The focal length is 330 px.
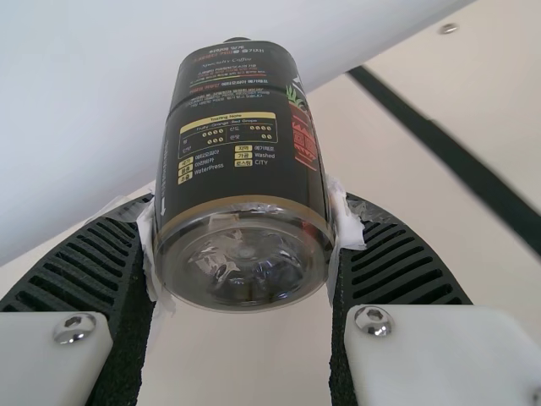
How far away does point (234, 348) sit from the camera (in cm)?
20.4

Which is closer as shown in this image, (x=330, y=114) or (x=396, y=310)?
(x=396, y=310)

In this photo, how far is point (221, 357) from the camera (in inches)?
8.04

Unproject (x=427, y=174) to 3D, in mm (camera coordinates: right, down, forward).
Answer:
(109, -20, 231)

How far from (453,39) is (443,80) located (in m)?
0.057

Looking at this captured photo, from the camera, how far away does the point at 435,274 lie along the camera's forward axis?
80 millimetres

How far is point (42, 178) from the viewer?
0.368 metres

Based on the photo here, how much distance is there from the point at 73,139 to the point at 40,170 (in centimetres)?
5.5

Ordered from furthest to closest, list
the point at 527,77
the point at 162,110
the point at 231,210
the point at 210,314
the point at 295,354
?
the point at 162,110, the point at 527,77, the point at 210,314, the point at 295,354, the point at 231,210

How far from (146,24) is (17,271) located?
0.289 m

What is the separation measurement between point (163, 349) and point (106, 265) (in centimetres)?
16.4

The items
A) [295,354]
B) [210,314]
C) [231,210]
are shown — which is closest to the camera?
[231,210]

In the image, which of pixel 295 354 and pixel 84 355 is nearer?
pixel 84 355

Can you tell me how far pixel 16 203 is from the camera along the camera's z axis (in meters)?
0.378

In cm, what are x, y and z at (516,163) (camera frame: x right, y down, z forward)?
(15.9, -2.5, 21.2)

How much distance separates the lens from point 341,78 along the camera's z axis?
32.9 cm

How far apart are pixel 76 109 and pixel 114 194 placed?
12.6cm

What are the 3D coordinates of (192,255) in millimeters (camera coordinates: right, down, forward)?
(-23, 15, 96)

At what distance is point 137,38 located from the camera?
0.300 meters

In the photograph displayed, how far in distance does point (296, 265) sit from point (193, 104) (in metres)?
0.062

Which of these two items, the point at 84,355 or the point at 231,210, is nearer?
the point at 84,355

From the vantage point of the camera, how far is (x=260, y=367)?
0.191m

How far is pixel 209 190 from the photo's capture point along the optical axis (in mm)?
90
